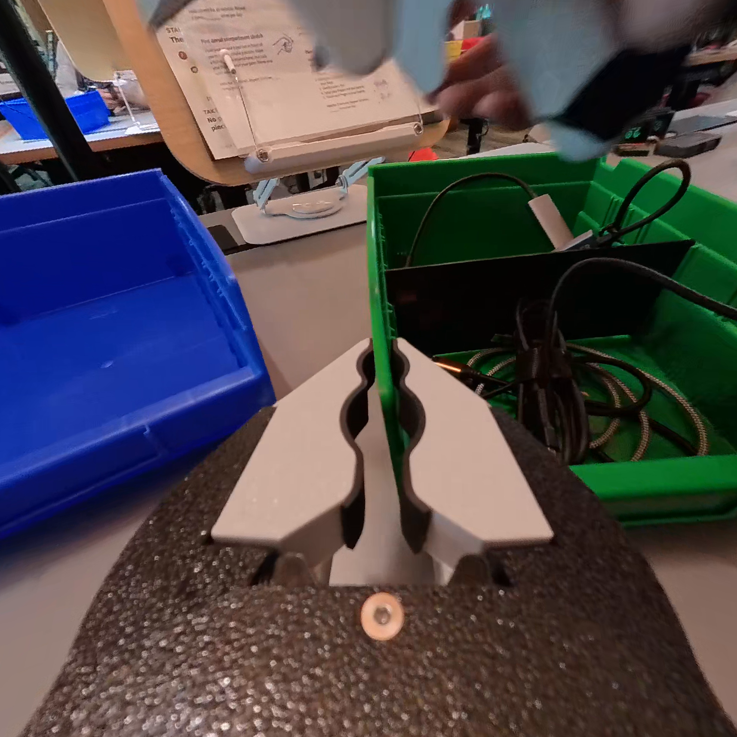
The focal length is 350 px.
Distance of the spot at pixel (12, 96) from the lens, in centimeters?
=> Somewhere near 178.0 cm.
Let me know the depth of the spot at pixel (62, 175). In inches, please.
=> That's 52.8 in.
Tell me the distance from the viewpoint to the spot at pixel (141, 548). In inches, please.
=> Looks like 2.5 in.
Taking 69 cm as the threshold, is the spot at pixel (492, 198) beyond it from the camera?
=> No
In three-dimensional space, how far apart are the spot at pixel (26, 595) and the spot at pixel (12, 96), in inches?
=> Somewhere around 102.9 in.
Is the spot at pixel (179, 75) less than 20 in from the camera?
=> Yes
